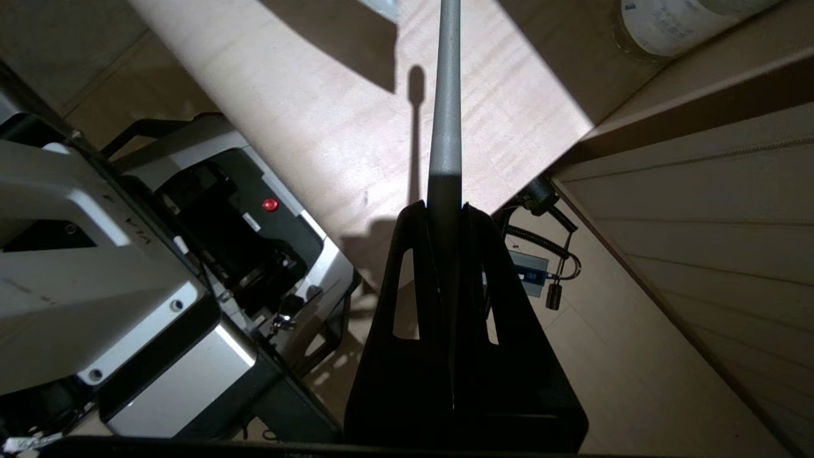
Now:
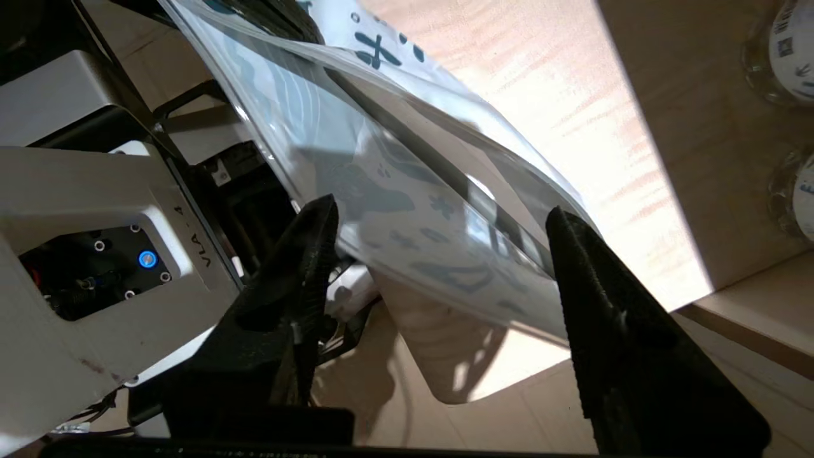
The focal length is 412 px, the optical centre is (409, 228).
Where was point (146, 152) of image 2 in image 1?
[65, 151]
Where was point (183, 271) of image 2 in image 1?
[120, 245]
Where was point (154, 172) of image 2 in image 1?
[74, 165]
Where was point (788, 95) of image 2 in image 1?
out of view
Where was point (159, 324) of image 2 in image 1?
[93, 273]
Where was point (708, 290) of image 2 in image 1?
[588, 127]
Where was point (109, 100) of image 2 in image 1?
[19, 109]
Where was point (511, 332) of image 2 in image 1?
hidden
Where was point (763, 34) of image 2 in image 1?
out of view
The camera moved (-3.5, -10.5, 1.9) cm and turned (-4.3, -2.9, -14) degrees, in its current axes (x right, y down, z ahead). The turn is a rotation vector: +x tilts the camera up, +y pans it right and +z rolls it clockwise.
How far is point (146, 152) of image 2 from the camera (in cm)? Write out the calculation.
Same point in image 1: (65, 151)
Lens distortion: small
Corrected for the turn = (65, 151) rotated by (4.3, 2.9, 14) degrees = (123, 44)
Shift in y = 44 - 152 = -108 px
Pixels from centre = 44 - 228 = -184 px
Depth = (focal length · move down - pixels from centre · move ahead) / shift = (412 · (-10.5) - (-184) · 1.9) / (-108) = (-4326 - (-349.6)) / (-108) = -3976.4 / (-108) = 36.8 cm
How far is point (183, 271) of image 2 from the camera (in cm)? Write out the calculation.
Same point in image 1: (120, 245)
Lens distortion: small
Corrected for the turn = (120, 245) rotated by (4.3, 2.9, 14) degrees = (156, 148)
Shift in y = 148 - 271 = -123 px
Pixels from centre = 148 - 228 = -80 px
Depth = (focal length · move down - pixels from centre · move ahead) / shift = (412 · (-10.5) - (-80) · 1.9) / (-123) = (-4326 - (-152)) / (-123) = -4174 / (-123) = 33.9 cm
